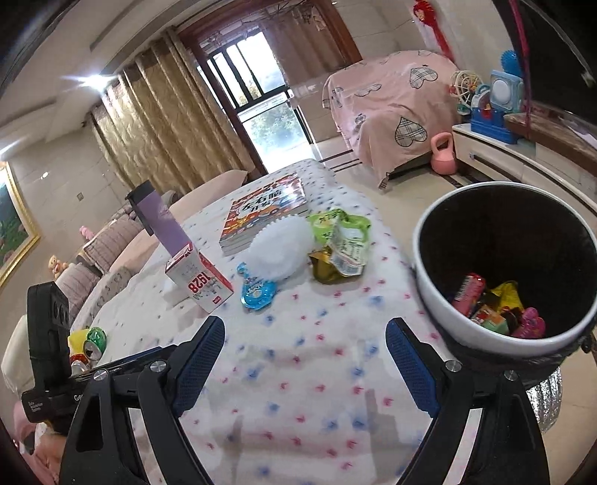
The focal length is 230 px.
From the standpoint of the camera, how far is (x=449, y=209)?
8.31 inches

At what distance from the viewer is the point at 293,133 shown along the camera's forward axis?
3.240 metres

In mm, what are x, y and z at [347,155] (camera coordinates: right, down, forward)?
(459, -1049, 2180)

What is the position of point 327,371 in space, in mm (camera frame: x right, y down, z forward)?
(19, 88, 162)

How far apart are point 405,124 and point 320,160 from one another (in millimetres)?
1500

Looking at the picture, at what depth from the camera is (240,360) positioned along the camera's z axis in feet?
0.659

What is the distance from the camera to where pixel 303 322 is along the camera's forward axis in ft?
0.683

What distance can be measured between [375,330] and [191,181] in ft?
8.266

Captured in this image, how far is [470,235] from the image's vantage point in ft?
0.734

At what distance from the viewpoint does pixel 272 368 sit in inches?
7.19

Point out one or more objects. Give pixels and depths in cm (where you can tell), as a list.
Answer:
- white foam fruit net (280, 246)
- crumpled gold wrapper (328, 269): 22.0 cm
- trash bin (440, 302): 13.2 cm
- green snack pouch (341, 232): 25.3 cm

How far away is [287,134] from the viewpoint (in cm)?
324.6

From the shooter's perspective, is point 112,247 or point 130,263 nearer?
point 130,263

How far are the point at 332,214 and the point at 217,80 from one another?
2423 millimetres

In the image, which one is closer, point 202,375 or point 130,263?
point 202,375

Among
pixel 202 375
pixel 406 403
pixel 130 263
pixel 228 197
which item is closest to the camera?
pixel 202 375

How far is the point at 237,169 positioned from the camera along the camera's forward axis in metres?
2.086

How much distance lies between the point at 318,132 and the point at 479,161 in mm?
2795
